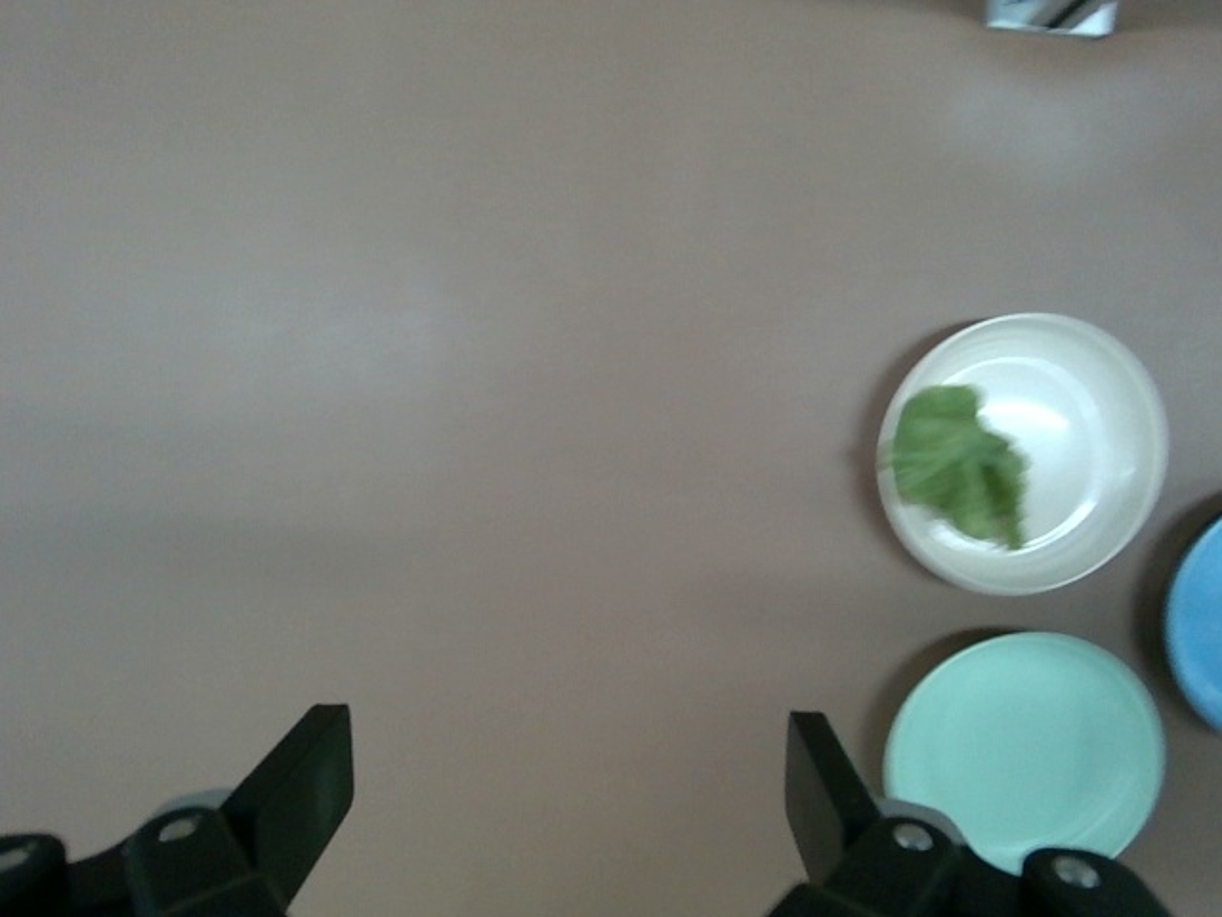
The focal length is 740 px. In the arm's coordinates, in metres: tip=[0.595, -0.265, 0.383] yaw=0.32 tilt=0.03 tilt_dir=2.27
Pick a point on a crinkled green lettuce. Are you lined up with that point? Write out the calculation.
Crinkled green lettuce: at (957, 469)
Spot straight below the gripper: (610, 521)
Error right in the image ≈ 0.240 m
Error up in the image ≈ 0.036 m
Image right, in the arm's axes = (cos(yaw), sin(yaw)) = (cos(0.32), sin(0.32)) = (0.949, 0.315)
Image up, in the arm's axes = (-sin(yaw), cos(yaw)) = (-0.315, 0.949)
Move = error right × image right + error up × image up = 0.240 × (0.949, 0.315) + 0.036 × (-0.315, 0.949) = (0.216, 0.110) m
Goal = tip + move = (0.595, -0.265) + (0.216, 0.110) = (0.811, -0.155) m
Length of the move = √(0.216² + 0.110²) = 0.242 m
Lined up (within 0.02 m)? 0.242 ≥ 0.02, so no
